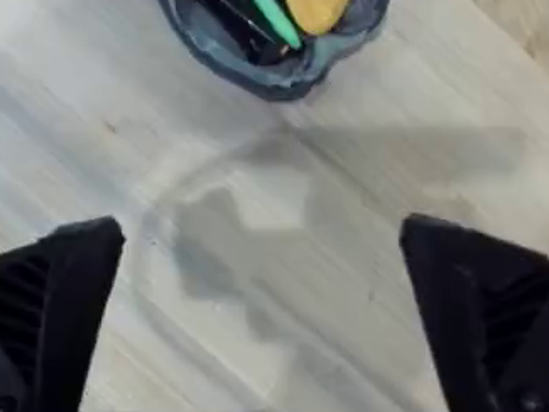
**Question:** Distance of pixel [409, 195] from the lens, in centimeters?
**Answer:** 40.3 cm.

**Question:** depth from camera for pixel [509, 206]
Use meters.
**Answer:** 0.404 m.

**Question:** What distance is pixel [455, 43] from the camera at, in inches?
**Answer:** 15.3 in.

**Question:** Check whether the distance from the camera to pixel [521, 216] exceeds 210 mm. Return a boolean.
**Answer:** True

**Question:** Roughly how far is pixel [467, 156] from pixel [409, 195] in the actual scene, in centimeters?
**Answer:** 4.4 cm.

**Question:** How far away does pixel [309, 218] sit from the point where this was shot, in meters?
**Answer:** 0.405 m.

